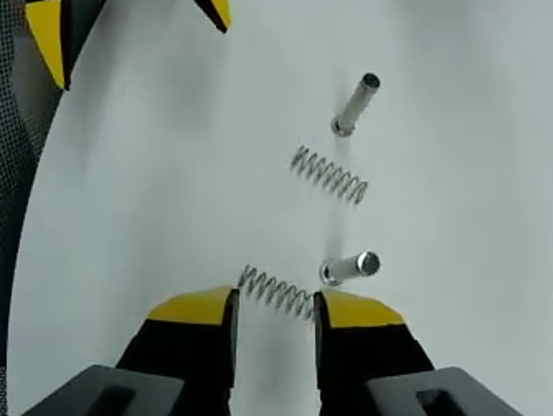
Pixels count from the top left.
Please tell me the depth of the spot at [12, 208] as seen from the camera.
[A] 8.0 inches
[B] 2.2 inches
[C] 4.2 inches
A
In three-dimensional space, how far apart are the spot at [104, 392] and the spot at [231, 81]?
[A] 15.8 inches
[B] 8.8 inches
B
Estimate how far from the lens the spot at [83, 152] is.
[A] 4.0 inches
[B] 8.2 inches
[C] 1.9 inches
B
distance camera the spot at [231, 81]
[A] 3.0 inches
[B] 9.4 inches
[C] 5.3 inches
B
What distance is there between the spot at [332, 235] and the spot at [12, 208]?
[A] 16.4 inches
[B] 8.9 inches
[C] 30.0 inches
[D] 55.0 inches
B
From this vantage point, how far off is the spot at [441, 251]?
[A] 5.6 inches
[B] 14.3 inches
[C] 22.9 inches
[D] 9.0 inches
D
The spot at [104, 392] and the spot at [458, 5]: which is further from the camera?
[A] the spot at [458, 5]
[B] the spot at [104, 392]
A
Depth to the spot at [332, 235], please.
[A] 15.5 inches
[B] 27.5 inches
[C] 48.9 inches
[D] 8.7 inches
D
